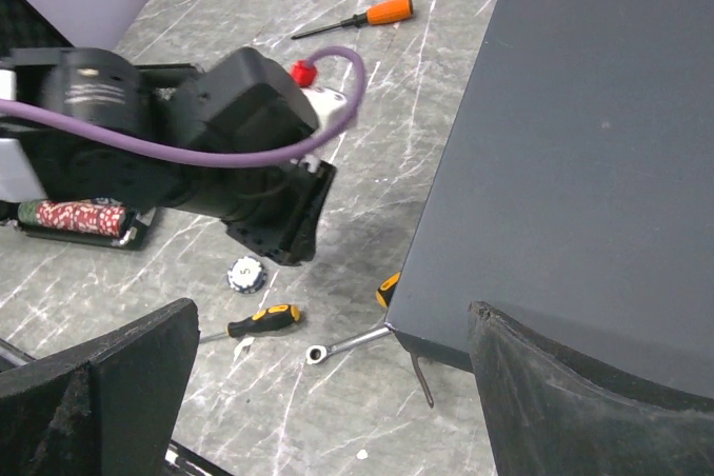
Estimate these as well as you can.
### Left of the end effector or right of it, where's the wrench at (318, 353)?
Left

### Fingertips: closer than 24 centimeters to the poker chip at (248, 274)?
No

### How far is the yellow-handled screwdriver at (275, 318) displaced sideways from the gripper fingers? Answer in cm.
Left by 7.3 centimeters

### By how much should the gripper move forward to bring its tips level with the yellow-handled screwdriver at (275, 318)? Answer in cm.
18.0 centimeters

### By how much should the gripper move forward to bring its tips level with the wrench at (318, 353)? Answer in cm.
15.0 centimeters

